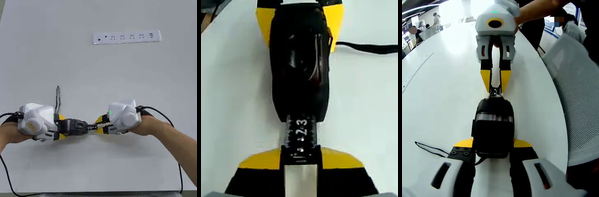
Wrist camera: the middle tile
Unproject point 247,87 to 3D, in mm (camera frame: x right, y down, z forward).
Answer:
(-58, -12, 207)

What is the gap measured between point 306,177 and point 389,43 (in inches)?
8.42

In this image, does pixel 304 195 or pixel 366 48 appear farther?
pixel 366 48

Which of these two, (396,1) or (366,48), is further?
(396,1)

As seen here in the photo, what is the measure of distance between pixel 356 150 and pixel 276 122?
3.00 inches

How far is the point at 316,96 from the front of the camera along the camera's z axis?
134 mm

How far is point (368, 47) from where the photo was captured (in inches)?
9.08

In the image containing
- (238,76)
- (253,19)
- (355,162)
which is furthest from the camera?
(253,19)

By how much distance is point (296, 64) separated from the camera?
0.416ft

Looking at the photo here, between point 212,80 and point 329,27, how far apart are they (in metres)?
0.15

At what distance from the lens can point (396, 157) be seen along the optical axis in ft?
0.47

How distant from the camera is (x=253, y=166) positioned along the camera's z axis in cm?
8.9

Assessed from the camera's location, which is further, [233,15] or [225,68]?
[233,15]

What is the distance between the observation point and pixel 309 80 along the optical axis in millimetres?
129

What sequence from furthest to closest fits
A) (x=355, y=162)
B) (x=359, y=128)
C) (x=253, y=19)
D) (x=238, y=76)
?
(x=253, y=19) > (x=238, y=76) > (x=359, y=128) > (x=355, y=162)

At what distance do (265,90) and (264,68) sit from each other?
0.122ft

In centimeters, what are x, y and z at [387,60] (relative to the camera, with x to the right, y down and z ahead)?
(11.4, -4.6, 22.2)

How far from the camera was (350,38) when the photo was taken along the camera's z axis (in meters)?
0.26

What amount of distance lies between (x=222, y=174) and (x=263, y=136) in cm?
5.2

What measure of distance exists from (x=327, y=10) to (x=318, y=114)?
0.10 metres

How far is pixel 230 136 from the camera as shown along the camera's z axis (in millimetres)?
167

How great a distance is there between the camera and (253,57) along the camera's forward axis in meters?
0.24

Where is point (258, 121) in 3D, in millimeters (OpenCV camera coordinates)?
(-39, 23, 177)
